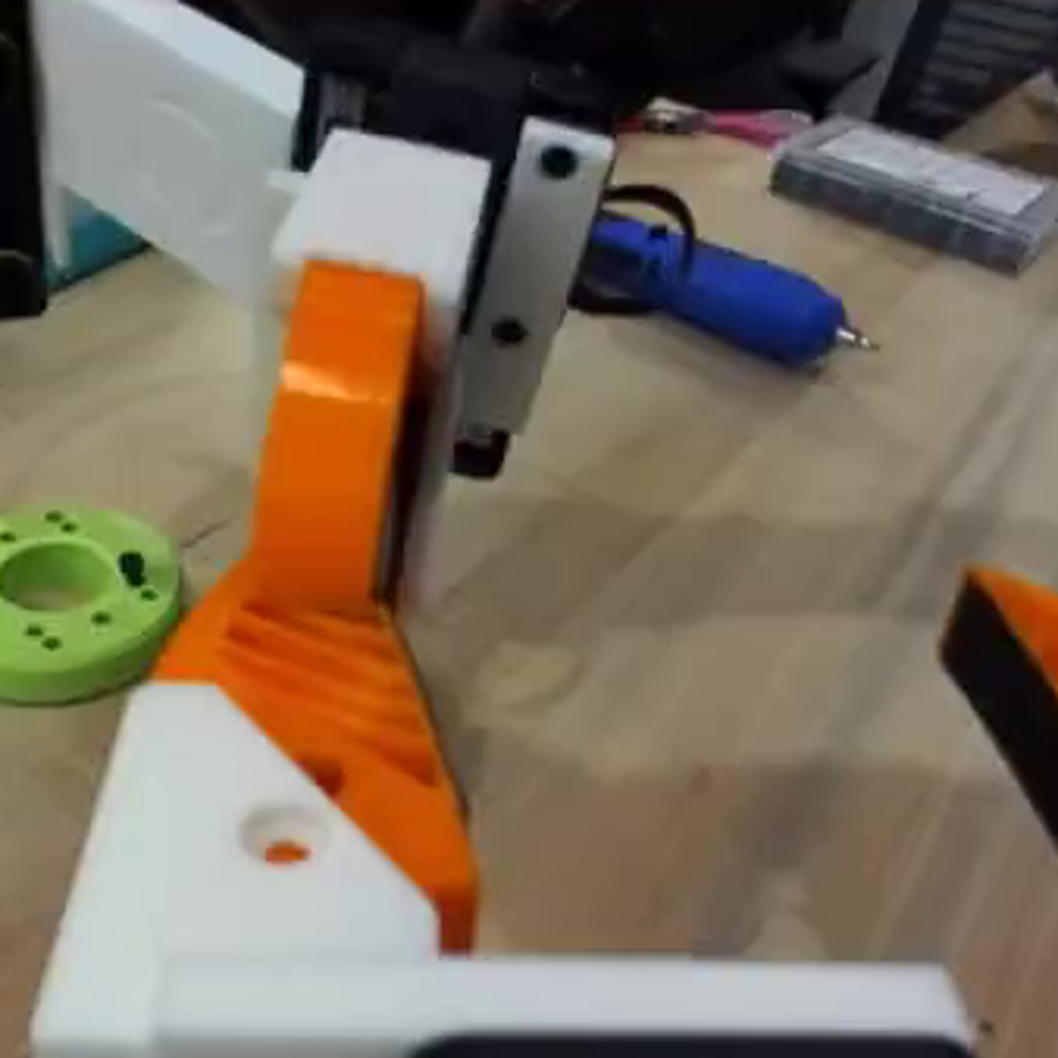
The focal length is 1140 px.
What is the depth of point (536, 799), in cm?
36.7
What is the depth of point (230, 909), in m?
0.121
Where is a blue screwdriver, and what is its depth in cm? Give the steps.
Location: (737, 295)
Edges: (717, 332), (745, 256)
Size in pixels = √((745 - 717)² + (332 - 256)²) = 81 px
Actual size ≈ 4.4 cm
Distance = focal length · actual size / size in pixels = 1140 · 4.4 / 81 = 61.9 cm
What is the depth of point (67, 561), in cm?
41.0
